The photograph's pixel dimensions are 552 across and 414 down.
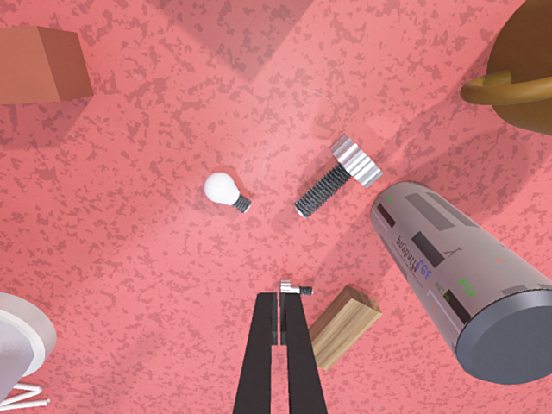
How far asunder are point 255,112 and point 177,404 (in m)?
0.325

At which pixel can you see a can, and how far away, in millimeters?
(468, 285), 137 millimeters

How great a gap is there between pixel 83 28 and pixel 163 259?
17.2cm

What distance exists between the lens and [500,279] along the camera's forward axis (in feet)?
0.427

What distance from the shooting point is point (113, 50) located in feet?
0.655

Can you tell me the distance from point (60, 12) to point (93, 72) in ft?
0.117

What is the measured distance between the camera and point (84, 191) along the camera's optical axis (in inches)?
9.41

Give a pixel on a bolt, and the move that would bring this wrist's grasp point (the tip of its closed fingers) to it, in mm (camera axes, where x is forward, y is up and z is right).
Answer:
(339,175), offset (91, 56, 42)

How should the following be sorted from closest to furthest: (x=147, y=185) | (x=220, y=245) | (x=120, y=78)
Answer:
(x=120, y=78) < (x=147, y=185) < (x=220, y=245)

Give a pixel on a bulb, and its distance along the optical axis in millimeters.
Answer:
[225, 191], 219 millimeters

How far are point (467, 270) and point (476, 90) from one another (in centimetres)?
9.7

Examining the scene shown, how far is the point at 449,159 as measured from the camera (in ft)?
0.767

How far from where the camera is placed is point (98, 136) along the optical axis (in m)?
0.222

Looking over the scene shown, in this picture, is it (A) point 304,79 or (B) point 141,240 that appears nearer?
(A) point 304,79

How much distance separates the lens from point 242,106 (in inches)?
8.48

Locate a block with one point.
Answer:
[341, 325]

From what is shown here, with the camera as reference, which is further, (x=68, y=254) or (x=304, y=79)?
(x=68, y=254)

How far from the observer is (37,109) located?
214mm

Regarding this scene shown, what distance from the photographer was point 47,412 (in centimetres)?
34.5

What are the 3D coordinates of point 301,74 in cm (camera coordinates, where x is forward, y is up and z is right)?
(20.8, 8.8, 1.7)

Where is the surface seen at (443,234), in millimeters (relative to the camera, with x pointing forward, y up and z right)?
(168, -15, 90)
